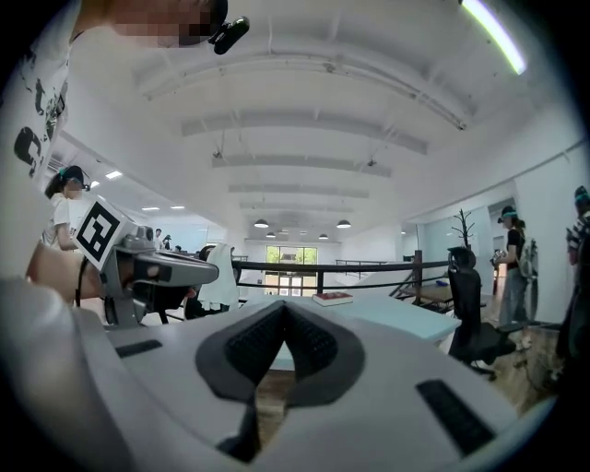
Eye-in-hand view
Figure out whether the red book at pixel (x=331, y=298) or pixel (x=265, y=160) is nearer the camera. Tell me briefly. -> Looks like the red book at pixel (x=331, y=298).
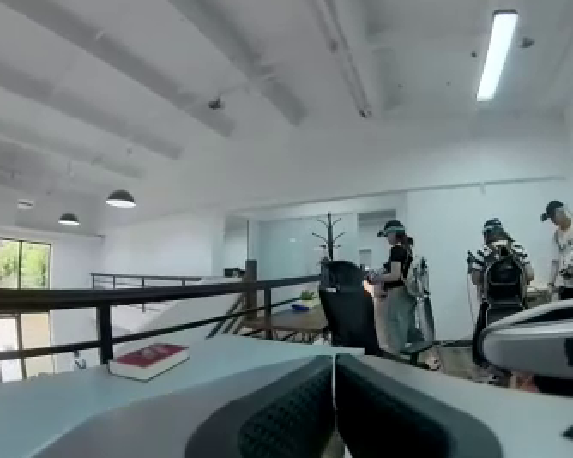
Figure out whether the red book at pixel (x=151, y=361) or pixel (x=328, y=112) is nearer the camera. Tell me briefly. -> Looks like the red book at pixel (x=151, y=361).
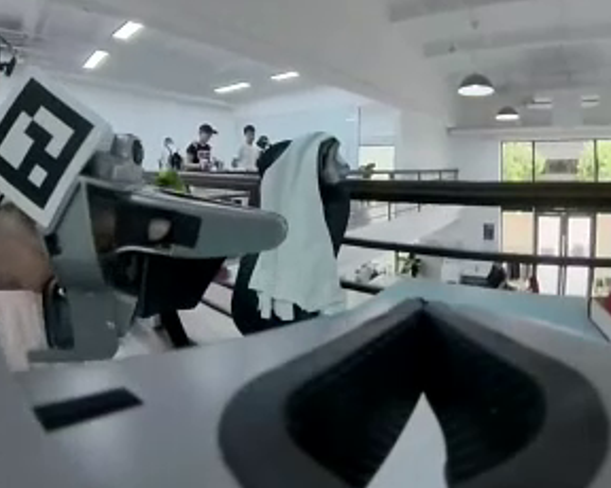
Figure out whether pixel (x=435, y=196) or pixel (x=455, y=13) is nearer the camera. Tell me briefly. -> Looks like pixel (x=435, y=196).
